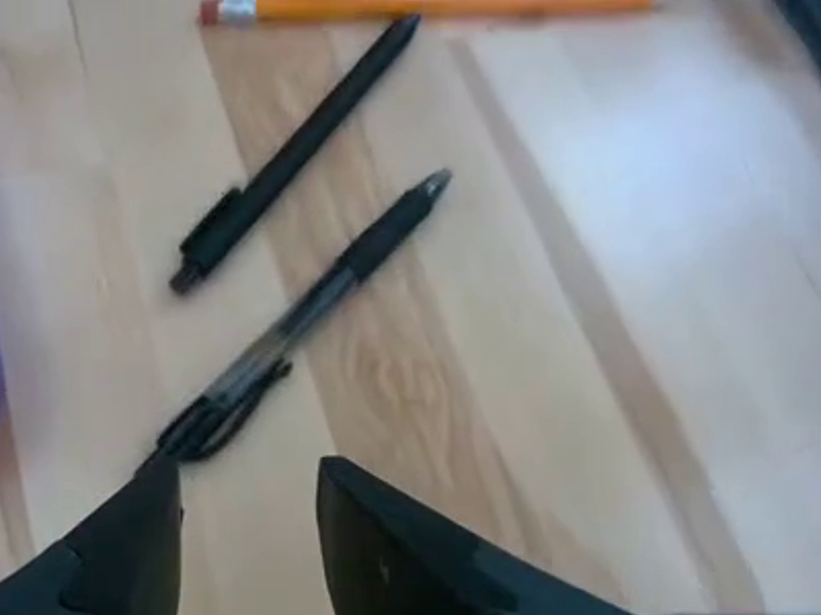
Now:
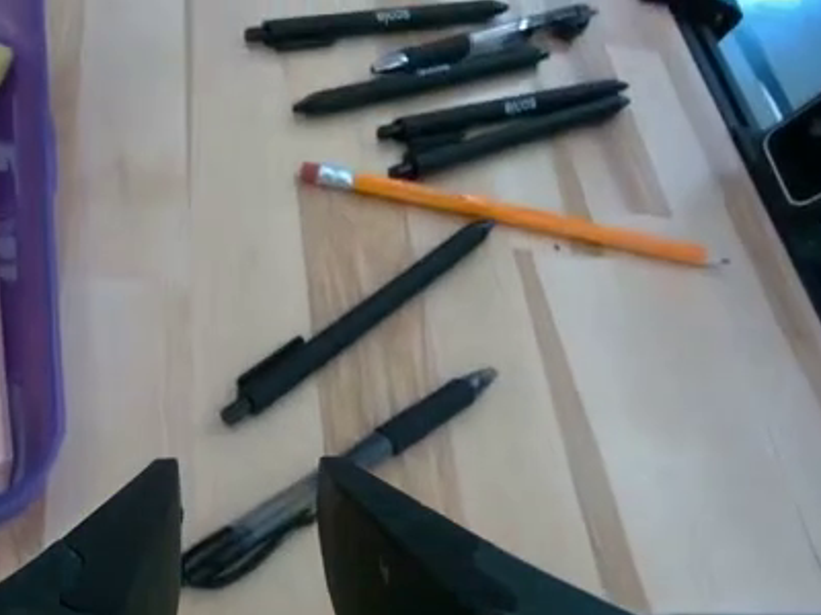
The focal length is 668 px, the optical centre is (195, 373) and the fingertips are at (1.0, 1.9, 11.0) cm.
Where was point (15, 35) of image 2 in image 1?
out of view
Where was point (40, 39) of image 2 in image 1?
out of view
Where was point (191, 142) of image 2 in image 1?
[75, 12]
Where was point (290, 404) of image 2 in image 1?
[239, 258]
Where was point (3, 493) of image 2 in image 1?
out of view
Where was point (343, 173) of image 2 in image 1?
[246, 3]
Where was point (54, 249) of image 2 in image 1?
out of view
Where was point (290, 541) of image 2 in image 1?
[270, 396]
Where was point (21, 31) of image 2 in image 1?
out of view
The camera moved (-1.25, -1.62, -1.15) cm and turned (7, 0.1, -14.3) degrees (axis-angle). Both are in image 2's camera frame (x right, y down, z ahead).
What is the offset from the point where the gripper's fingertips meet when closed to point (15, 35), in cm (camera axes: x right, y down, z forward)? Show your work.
In image 1: out of view, so can't triangulate
Depth ≈ 25.9 cm
Right of the camera ≈ -7.1 cm
Down from the camera ≈ -13.3 cm
From the fingertips = (right, down, depth) − fingertips = (-7.1, -13.3, 25.9) − (1.0, 1.9, 11.0) = (-8.1, -15.2, 14.9) cm
Would the fingertips close on that exact spot? no
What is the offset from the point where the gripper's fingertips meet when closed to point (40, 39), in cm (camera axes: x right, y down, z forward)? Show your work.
In image 1: out of view, so can't triangulate
Depth ≈ 25.5 cm
Right of the camera ≈ -6.0 cm
Down from the camera ≈ -12.9 cm
From the fingertips = (right, down, depth) − fingertips = (-6.0, -12.9, 25.5) − (1.0, 1.9, 11.0) = (-7.0, -14.8, 14.5) cm
Would the fingertips close on that exact spot? no
